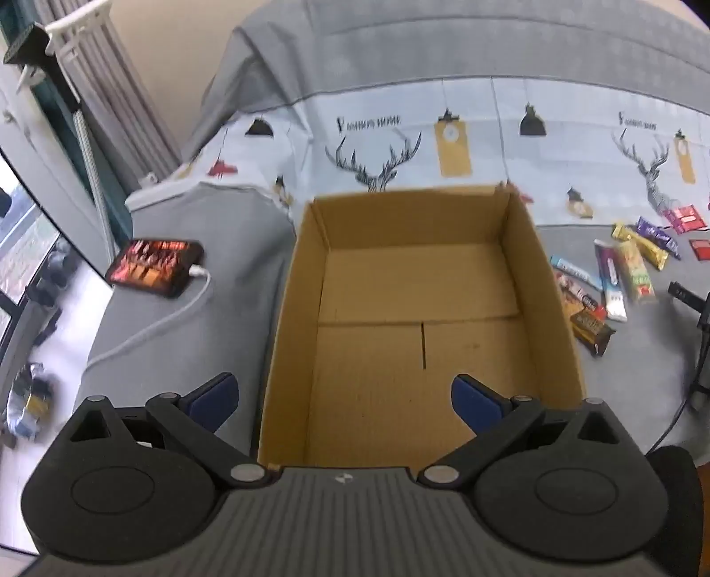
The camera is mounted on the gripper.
Q1. distance camera the spot at pixel (617, 241)
Options: 0.433 metres | 0.268 metres
A1. 0.268 metres

Q2. How far away from the viewer does the spot at pixel (405, 182) sit?
Options: 0.393 metres | 0.217 metres
A2. 0.393 metres

Q3. When you look at this picture and think about how far things are from the camera, which would you say is nearer, the spot at pixel (154, 499) or the spot at pixel (456, 172)?
Options: the spot at pixel (456, 172) | the spot at pixel (154, 499)
A3. the spot at pixel (154, 499)

